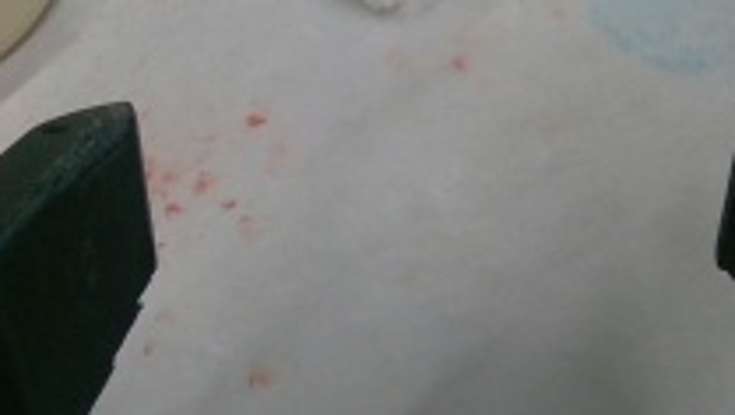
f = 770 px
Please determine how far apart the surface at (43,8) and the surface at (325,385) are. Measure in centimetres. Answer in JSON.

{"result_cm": 13.7}

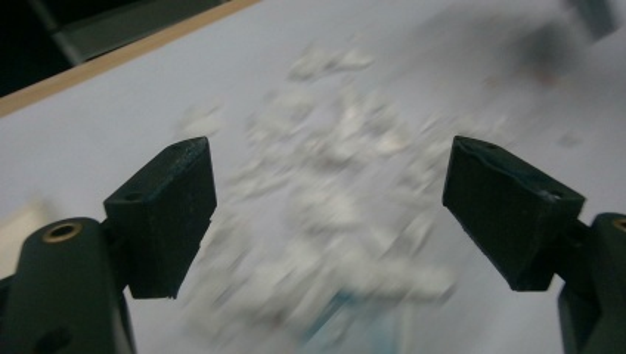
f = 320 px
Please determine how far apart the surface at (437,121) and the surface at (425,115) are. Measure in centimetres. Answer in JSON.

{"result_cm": 1.2}

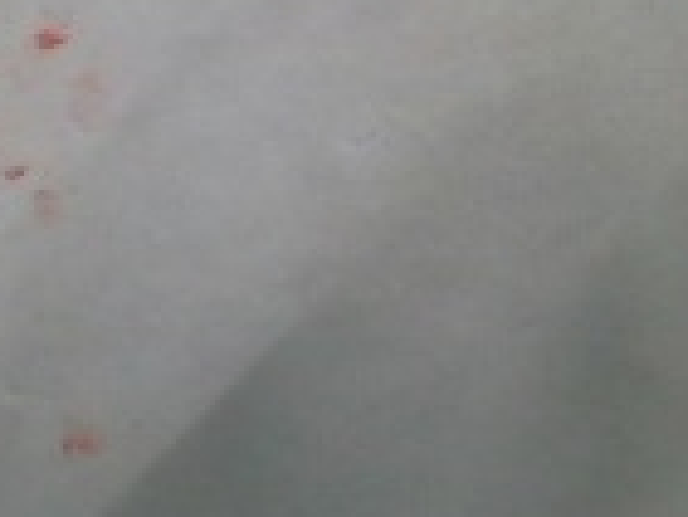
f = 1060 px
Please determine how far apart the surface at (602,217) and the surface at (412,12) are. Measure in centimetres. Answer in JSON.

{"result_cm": 3.8}

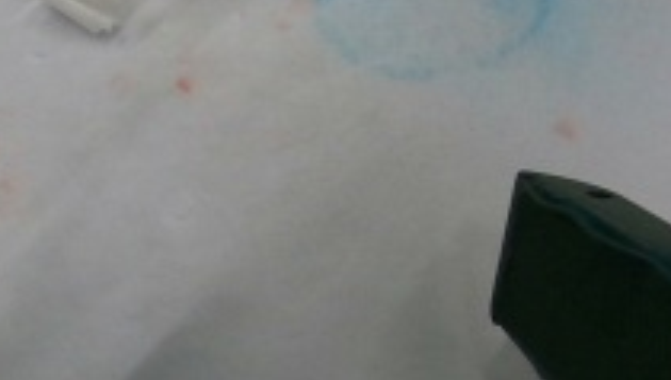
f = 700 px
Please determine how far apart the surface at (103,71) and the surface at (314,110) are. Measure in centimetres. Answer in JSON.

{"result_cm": 4.7}

